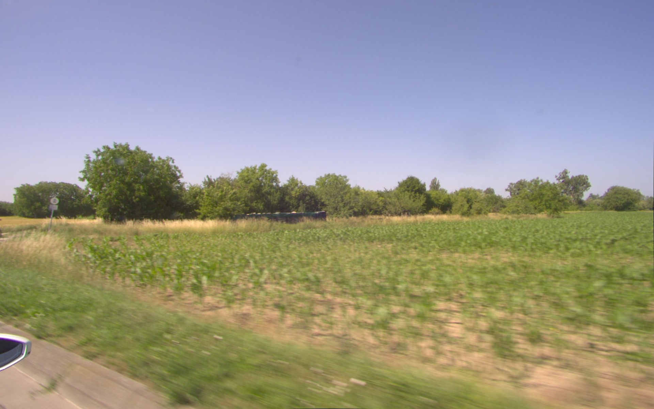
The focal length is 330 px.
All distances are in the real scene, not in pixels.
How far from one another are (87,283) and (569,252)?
1892cm

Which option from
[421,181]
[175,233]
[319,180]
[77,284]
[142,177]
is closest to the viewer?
[77,284]

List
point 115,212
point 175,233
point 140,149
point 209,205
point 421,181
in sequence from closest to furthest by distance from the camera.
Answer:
point 175,233, point 209,205, point 115,212, point 140,149, point 421,181

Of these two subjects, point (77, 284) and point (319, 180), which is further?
point (319, 180)

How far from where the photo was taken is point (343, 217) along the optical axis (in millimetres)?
42397

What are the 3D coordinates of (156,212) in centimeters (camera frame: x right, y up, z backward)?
(-2281, -27, -4454)

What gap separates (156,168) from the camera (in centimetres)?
4491

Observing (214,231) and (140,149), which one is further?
(140,149)

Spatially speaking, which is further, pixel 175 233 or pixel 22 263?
pixel 175 233

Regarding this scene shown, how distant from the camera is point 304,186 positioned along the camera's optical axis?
58421mm

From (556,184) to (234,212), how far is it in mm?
73349

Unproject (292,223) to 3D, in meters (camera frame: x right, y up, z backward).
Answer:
(-3.83, -1.28, -36.59)

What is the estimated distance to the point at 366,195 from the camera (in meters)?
41.3

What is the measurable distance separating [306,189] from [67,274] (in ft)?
169

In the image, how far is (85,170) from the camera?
1740 inches

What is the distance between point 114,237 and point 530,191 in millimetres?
84002

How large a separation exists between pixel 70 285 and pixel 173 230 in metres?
21.9

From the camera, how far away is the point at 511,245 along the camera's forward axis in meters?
17.4

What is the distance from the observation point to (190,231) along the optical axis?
2683 cm

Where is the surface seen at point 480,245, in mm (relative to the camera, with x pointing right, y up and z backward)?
(8009, -1747, -17470)

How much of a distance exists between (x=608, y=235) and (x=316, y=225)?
23.9 metres

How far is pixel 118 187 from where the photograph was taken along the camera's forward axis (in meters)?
42.4

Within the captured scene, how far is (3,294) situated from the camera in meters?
5.35
